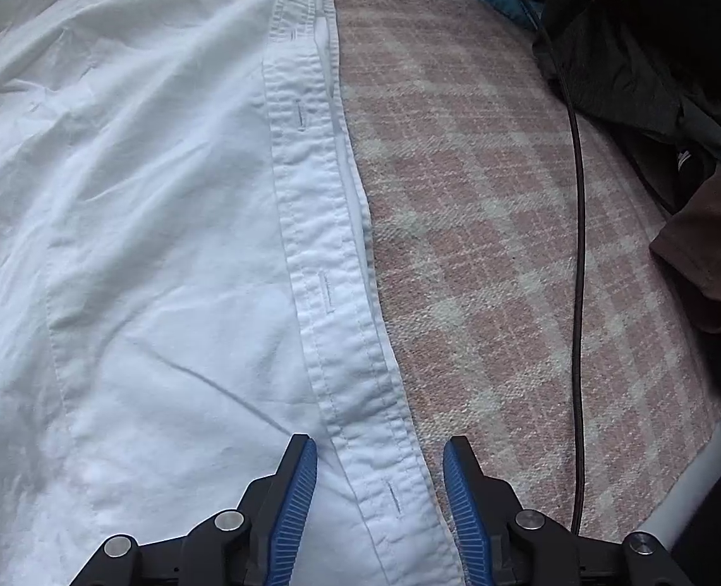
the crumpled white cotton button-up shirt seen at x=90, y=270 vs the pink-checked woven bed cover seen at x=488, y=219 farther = the pink-checked woven bed cover
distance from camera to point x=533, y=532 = 6 centimetres
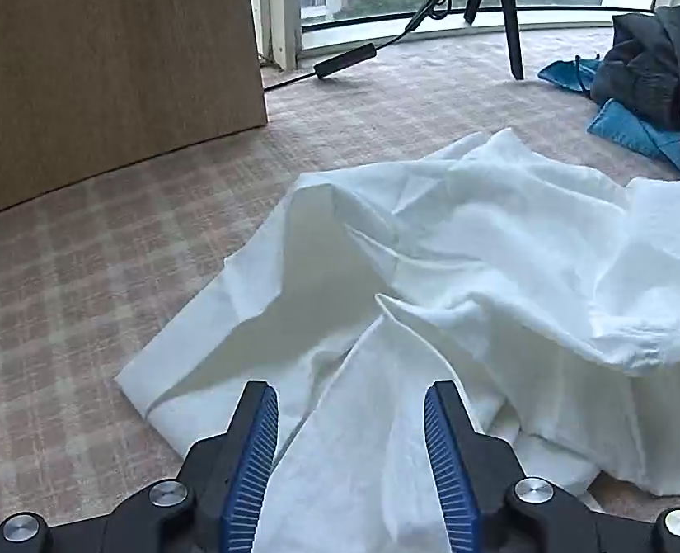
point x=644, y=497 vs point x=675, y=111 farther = point x=675, y=111
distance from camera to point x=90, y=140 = 39 centimetres
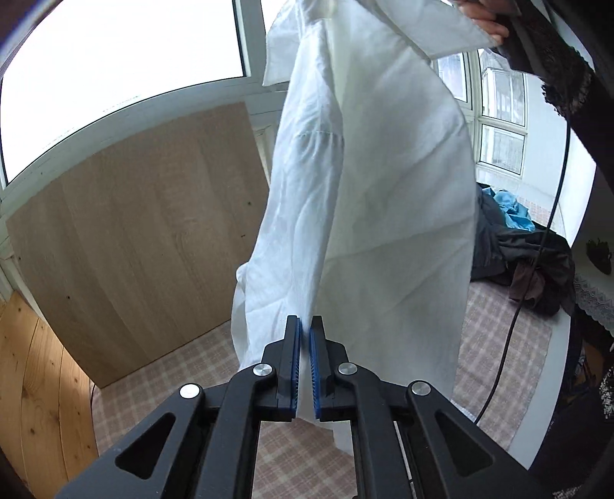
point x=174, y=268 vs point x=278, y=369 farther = point x=174, y=268
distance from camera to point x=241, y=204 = 43 centimetres
